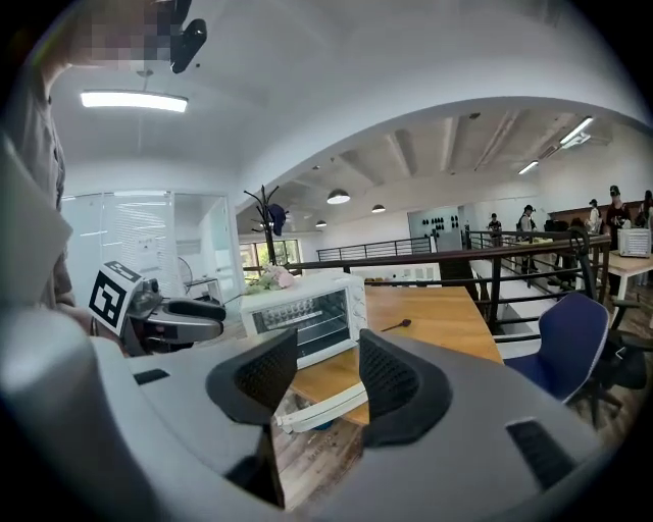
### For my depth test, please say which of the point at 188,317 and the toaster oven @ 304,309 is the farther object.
That's the toaster oven @ 304,309.

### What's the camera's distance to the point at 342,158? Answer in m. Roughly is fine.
I'd estimate 3.60 m.

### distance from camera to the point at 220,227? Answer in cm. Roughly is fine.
262 cm from the camera.

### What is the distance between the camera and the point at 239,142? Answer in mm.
2394 mm or so.

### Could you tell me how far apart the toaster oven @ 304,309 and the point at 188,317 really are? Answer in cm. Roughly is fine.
Close to 58 cm.

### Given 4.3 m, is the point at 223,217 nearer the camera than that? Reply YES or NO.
YES

